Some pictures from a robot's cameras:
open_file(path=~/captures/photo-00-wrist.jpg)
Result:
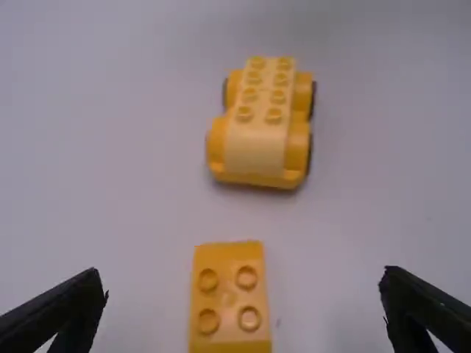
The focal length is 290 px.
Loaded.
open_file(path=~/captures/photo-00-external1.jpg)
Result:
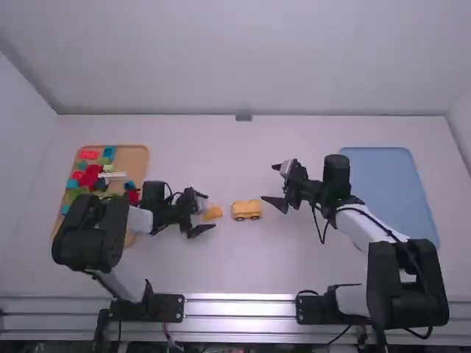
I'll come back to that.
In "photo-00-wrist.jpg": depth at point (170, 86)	239 mm
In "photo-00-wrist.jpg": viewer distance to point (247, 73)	175 mm
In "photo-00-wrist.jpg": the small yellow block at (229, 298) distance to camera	117 mm
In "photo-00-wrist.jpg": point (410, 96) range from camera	217 mm
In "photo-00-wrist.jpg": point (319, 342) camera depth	124 mm
